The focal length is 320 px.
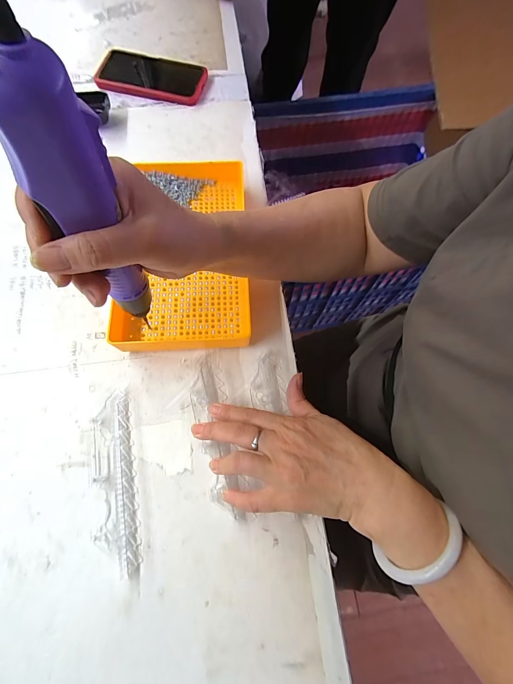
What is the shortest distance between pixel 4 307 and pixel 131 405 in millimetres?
195

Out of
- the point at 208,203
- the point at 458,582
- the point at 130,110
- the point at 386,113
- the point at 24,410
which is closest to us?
the point at 458,582

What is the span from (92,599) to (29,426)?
17.3cm

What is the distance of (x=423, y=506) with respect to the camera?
0.24m

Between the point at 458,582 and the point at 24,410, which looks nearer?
the point at 458,582

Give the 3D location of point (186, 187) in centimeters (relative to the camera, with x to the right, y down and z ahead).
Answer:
(-9.3, -20.4, 41.7)

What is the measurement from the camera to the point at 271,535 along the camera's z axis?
302mm

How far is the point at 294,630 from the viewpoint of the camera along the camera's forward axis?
27.8 cm

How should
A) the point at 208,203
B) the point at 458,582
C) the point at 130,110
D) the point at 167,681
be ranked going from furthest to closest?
the point at 130,110 > the point at 208,203 > the point at 167,681 > the point at 458,582

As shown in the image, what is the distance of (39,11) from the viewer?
0.55 meters

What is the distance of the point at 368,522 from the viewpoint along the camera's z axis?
0.24 meters

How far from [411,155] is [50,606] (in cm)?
150.6

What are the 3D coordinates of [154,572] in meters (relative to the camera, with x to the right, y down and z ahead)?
(-0.093, 0.210, 0.288)

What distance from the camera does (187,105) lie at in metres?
0.49

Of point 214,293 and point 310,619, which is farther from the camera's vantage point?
point 214,293

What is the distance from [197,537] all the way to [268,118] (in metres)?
1.10

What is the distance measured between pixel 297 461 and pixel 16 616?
0.28 meters

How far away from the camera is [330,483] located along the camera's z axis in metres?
0.25

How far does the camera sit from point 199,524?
303mm

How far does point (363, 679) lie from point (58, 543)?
3.255 feet

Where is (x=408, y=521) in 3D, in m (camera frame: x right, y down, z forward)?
(0.112, 0.132, 0.233)

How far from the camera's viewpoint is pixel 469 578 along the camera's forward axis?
0.22m

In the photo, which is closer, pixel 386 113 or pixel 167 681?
pixel 167 681
